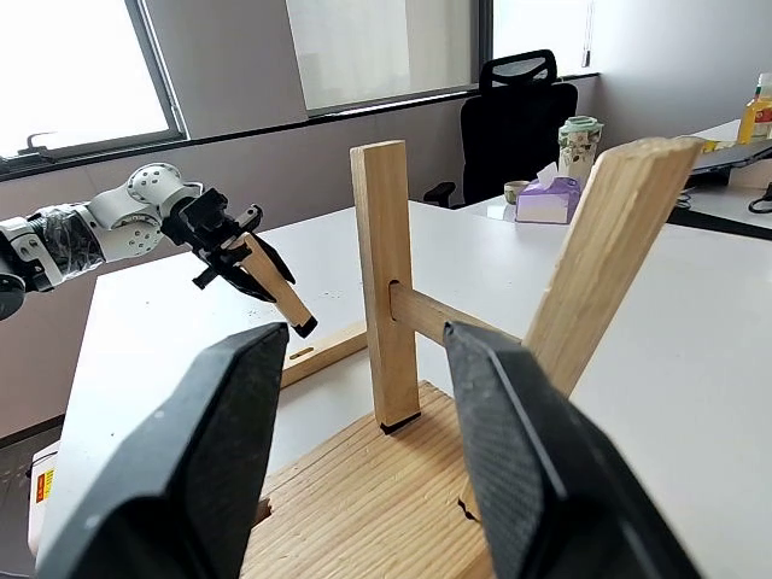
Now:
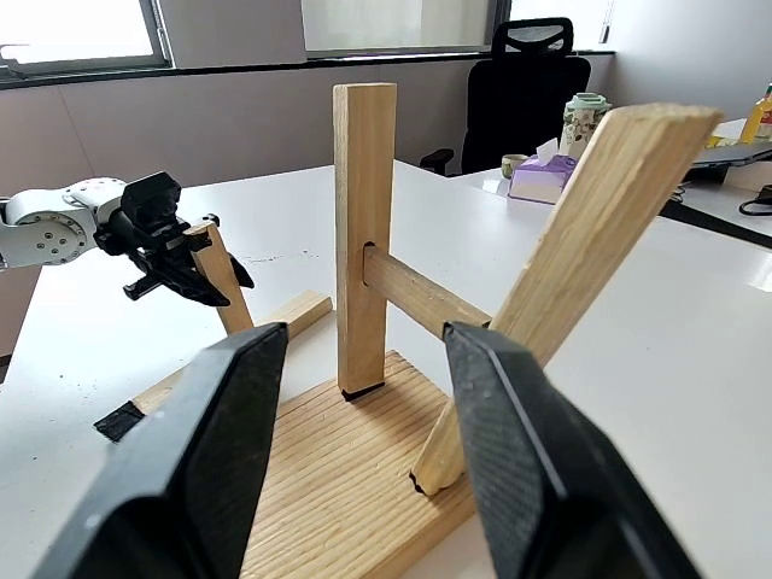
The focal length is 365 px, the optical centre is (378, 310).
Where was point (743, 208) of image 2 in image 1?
[752, 206]
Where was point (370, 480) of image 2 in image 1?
[420, 510]
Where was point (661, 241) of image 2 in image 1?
[674, 248]
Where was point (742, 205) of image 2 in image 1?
[751, 204]
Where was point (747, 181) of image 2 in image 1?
[751, 180]
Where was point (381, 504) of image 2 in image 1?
[434, 533]
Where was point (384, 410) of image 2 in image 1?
[424, 440]
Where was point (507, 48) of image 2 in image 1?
[494, 84]
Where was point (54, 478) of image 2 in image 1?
hidden
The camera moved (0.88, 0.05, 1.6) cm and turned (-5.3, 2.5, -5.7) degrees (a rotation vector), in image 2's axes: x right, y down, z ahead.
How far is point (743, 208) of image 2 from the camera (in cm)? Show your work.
Match in image 1: (752, 206)
Lens distortion: small
Without the rotation = (752, 206) rotated by (5.3, -2.5, 5.7) degrees = (739, 211)
Parallax in x = 739 − 743 = -4 px, too small to triangulate
Depth ≈ 59.8 cm
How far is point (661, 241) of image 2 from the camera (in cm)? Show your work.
Match in image 1: (674, 248)
Lens distortion: small
Without the rotation = (674, 248) rotated by (5.3, -2.5, 5.7) degrees = (659, 244)
Parallax in y = 244 − 241 = 3 px, too small to triangulate
Depth ≈ 52.2 cm
